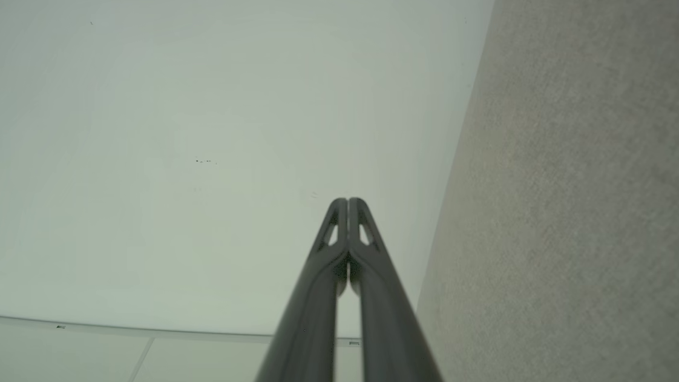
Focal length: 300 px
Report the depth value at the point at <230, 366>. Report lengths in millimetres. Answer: Approx. 848 mm.
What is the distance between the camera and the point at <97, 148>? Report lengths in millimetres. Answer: Approx. 676 mm.
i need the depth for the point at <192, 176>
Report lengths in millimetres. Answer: Approx. 704 mm.
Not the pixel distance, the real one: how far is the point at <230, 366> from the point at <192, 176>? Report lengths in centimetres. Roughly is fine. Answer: Approx. 56 cm.
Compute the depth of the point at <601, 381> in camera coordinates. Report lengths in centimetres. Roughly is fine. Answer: Approx. 16 cm.
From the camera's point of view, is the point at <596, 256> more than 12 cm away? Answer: Yes.
